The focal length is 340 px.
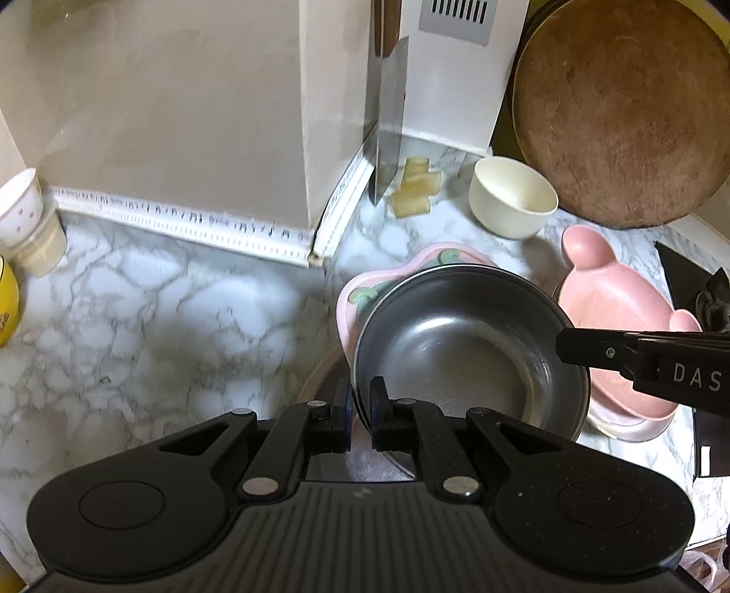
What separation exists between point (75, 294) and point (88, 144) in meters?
0.18

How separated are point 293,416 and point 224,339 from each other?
23.2 centimetres

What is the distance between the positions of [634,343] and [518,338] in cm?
7.0

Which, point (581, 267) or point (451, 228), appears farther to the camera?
point (451, 228)

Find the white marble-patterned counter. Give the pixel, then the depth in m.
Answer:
(160,310), 0.310 m

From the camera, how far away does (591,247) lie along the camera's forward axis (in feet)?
1.07

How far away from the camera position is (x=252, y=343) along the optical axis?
0.30 metres

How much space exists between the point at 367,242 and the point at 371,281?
0.635 feet

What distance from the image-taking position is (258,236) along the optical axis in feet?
0.95

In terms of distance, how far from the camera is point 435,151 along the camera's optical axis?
42.1cm

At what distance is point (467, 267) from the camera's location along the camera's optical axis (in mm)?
174

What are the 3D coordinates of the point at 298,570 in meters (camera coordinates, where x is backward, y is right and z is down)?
(-0.039, -0.009, 0.040)

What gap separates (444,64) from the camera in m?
0.33

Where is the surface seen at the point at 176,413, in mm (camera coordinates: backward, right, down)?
(-256, -160, 95)

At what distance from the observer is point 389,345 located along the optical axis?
17.6 centimetres

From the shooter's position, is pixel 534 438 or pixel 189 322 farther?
pixel 189 322

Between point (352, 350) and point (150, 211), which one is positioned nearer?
point (352, 350)

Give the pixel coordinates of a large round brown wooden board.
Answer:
(625, 110)

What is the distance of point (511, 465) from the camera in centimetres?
6.3
